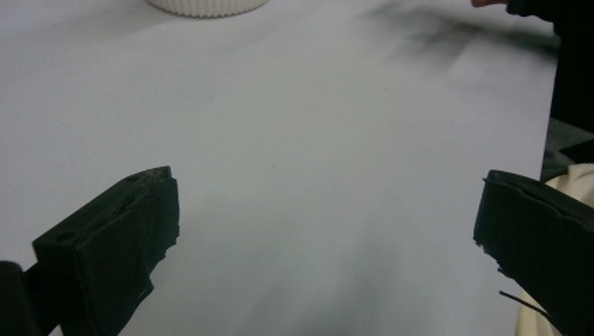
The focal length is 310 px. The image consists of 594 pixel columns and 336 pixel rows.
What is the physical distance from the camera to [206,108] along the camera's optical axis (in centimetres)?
21.9

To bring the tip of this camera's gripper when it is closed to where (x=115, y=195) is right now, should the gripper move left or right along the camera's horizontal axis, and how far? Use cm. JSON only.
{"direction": "left", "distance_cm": 5.1}

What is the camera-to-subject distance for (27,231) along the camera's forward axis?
0.474 feet

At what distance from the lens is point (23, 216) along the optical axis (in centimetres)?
14.9

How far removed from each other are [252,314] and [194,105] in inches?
5.88

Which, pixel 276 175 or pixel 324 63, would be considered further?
pixel 324 63

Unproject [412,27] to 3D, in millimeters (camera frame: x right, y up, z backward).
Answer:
(137, 168, -360)

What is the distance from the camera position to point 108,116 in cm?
20.1

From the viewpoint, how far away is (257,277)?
144mm

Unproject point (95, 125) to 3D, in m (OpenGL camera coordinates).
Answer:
(-0.130, 0.028, -0.195)

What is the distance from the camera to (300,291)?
143 millimetres

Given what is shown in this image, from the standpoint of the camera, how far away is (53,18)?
274 millimetres

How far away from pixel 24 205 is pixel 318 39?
26.9cm

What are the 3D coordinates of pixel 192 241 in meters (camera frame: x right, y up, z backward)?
(-0.052, -0.037, -0.152)

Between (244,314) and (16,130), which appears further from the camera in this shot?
(16,130)

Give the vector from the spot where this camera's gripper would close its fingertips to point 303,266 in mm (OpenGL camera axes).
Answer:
(-7, -41, -37)

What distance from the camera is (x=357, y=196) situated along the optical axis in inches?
7.24

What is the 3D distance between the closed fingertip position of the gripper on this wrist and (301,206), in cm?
6.3

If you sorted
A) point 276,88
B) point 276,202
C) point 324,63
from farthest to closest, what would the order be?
point 324,63
point 276,88
point 276,202

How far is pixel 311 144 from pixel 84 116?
0.495 feet

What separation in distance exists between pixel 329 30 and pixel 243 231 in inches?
10.09

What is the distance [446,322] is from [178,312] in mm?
122

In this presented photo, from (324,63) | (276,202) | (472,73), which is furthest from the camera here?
(472,73)

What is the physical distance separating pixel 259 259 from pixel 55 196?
0.113 meters

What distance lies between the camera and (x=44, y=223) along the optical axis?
5.82 inches

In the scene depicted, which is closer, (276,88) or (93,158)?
(93,158)

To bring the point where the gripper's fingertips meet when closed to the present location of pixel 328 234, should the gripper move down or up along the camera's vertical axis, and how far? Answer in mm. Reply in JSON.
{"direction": "down", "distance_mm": 28}
